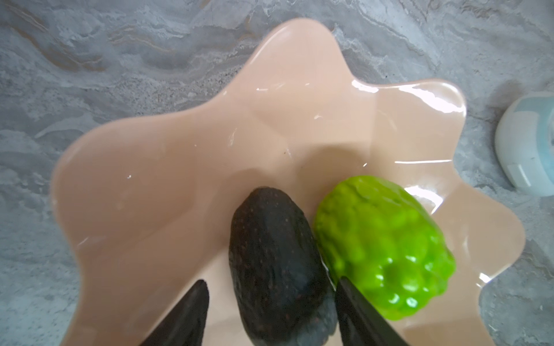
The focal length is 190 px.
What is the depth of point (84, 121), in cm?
11.4
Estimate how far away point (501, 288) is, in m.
0.225
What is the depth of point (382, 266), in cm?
9.1
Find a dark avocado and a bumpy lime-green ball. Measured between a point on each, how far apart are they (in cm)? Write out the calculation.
Dark avocado: pixel (283, 290), depth ≈ 8.3 cm
Bumpy lime-green ball: pixel (379, 238), depth ≈ 9.4 cm
Difference across the image ≈ 5.0 cm
Depth difference = 9.4 - 8.3 = 1.1 cm
Distance = sqrt(difference across the image^2 + depth difference^2) = sqrt(5.0^2 + 1.1^2) = 5.1 cm
